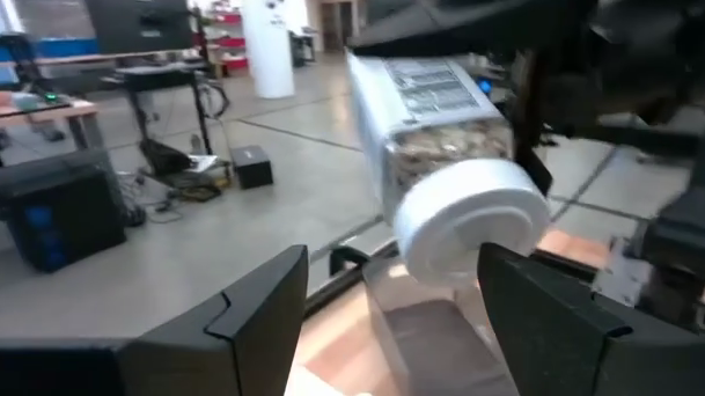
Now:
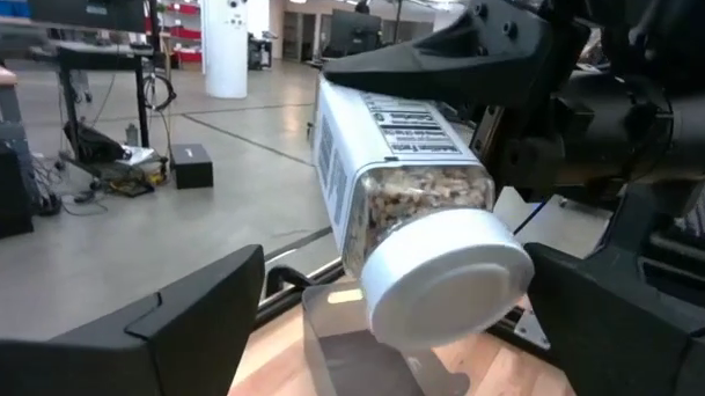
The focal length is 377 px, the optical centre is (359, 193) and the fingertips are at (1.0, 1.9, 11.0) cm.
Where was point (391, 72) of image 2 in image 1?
[411, 35]
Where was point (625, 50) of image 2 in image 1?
out of view
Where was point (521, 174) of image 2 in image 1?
[559, 115]
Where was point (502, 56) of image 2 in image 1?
out of view
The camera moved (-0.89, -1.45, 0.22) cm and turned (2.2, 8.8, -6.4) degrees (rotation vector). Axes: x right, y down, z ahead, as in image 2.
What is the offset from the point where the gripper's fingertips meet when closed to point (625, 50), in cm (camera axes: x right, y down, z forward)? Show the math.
Same point in image 1: out of view, so can't triangulate
Depth by eye ≈ 18.7 cm
Right of the camera ≈ 13.4 cm
Down from the camera ≈ -7.2 cm
Offset = (right, down, depth) - fingertips = (13.4, -7.2, 18.7) - (1.0, 1.9, 11.0) = (12.4, -9.1, 7.7) cm
Would the fingertips close on that exact spot? no
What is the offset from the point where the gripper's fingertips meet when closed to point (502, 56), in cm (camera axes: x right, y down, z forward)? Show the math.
Same point in image 1: out of view, so can't triangulate
Depth by eye ≈ 13.8 cm
Right of the camera = (x - centre x) × depth / focal length = (502 - 359) × 13.8 / 377 = 5.2 cm
Down from the camera = (y - centre y) × depth / focal length = (56 - 193) × 13.8 / 377 = -5.0 cm
Offset = (right, down, depth) - fingertips = (5.2, -5.0, 13.8) - (1.0, 1.9, 11.0) = (4.2, -6.9, 2.8) cm
Would the fingertips close on that exact spot? no
